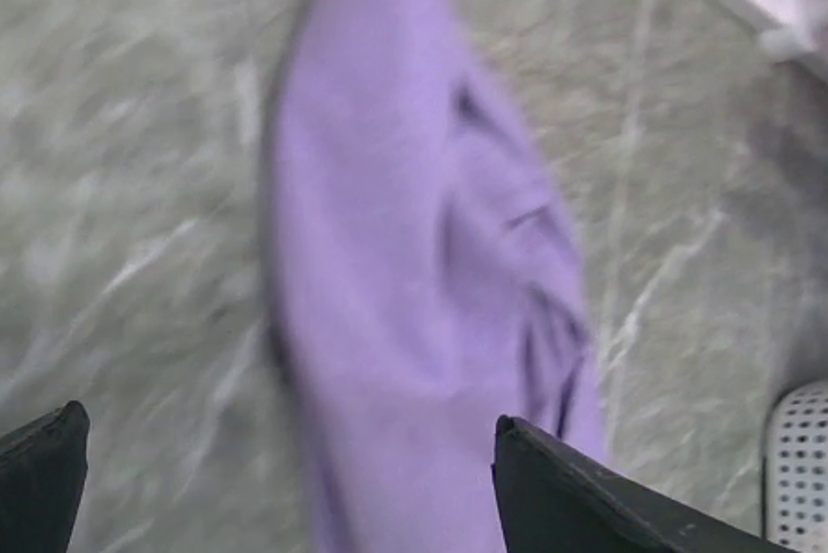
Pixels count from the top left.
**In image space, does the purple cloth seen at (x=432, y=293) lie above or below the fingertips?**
above

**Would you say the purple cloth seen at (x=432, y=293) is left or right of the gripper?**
right

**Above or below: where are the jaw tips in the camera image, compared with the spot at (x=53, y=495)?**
above

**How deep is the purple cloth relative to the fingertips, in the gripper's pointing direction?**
11.1 cm

